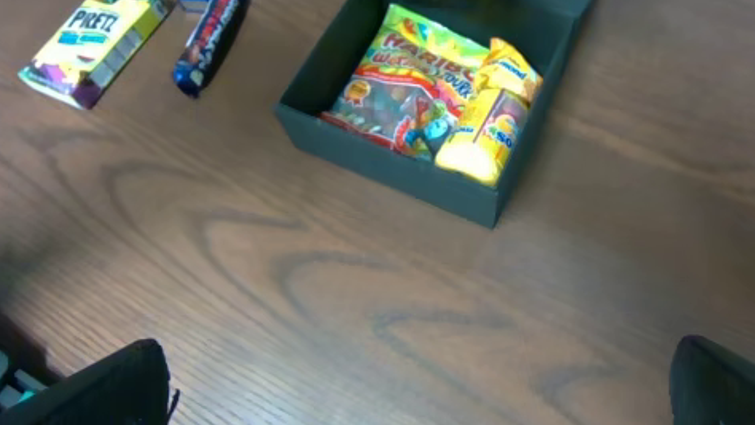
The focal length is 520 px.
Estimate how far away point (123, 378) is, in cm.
8.3
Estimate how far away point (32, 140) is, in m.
0.53
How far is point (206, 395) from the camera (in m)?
0.41
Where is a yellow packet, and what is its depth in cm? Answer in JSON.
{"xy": [473, 153], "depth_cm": 41.1}
